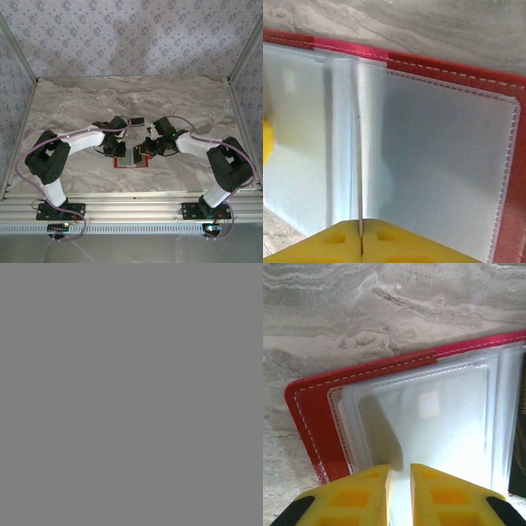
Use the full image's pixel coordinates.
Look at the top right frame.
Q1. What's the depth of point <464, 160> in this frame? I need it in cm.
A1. About 11.5 centimeters

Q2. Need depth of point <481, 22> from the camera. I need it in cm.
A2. About 10.1 centimeters

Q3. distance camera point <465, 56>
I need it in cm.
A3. About 10.7 centimeters

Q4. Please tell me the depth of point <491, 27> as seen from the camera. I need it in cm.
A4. About 10.0 centimeters

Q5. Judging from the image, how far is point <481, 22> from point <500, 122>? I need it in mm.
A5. About 30 millimeters

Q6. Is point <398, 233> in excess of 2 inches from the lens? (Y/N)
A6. Y

